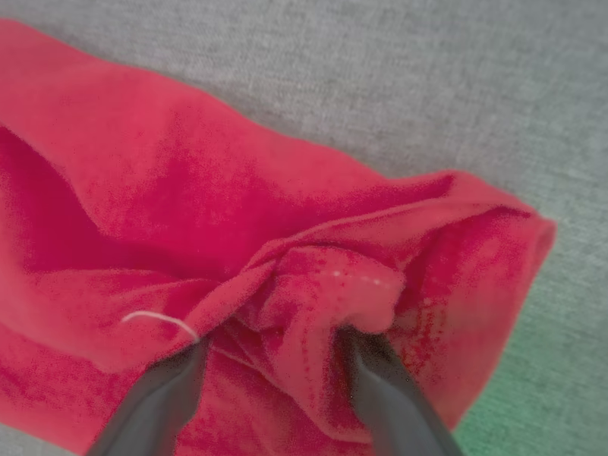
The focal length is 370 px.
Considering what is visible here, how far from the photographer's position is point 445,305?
9.4cm

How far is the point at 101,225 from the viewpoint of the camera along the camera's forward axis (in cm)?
10.2

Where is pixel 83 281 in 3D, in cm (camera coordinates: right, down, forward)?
(-6.2, 1.5, 9.9)

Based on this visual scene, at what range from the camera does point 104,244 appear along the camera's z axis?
10.7 centimetres

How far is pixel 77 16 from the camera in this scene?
113 millimetres

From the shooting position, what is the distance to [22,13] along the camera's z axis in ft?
0.38

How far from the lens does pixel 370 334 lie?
8.9 cm

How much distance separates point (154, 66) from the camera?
109 millimetres

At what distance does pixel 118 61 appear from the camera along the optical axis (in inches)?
4.35

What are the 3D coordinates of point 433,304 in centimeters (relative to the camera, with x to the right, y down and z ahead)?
(3.1, 1.9, 9.4)

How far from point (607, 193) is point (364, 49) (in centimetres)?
6.8

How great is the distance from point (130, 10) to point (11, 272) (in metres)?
0.09

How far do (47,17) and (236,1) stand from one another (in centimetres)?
6.5

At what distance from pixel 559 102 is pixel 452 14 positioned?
3.4cm

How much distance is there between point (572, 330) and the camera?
0.306 feet

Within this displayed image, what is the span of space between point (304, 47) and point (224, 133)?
1.26 inches

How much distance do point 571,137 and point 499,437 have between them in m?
0.07

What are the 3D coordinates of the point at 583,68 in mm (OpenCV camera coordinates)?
(66, -38, 96)
